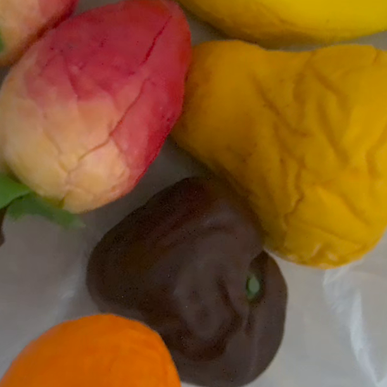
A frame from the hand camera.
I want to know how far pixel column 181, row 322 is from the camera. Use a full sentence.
Relative to the camera, pixel column 181, row 322 sits at a depth of 11.8cm.
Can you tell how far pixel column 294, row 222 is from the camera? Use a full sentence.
Along the camera's viewing axis, pixel column 294, row 222 is 13.1cm out.
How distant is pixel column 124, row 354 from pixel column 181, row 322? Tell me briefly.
Straight-line distance, pixel column 181, row 322 to pixel column 124, row 354: 4.3cm.
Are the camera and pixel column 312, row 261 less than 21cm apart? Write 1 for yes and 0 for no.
1
